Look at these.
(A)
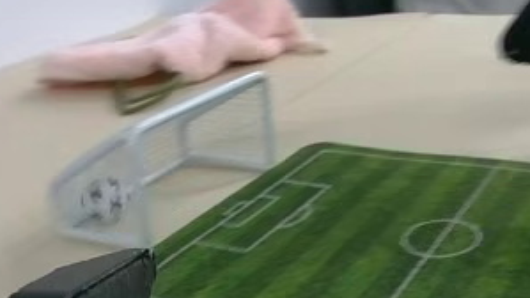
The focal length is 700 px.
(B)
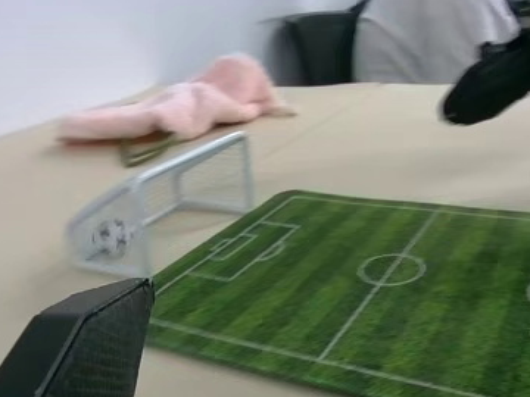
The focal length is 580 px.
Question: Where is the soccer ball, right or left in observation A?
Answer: left

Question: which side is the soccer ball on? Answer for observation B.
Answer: left

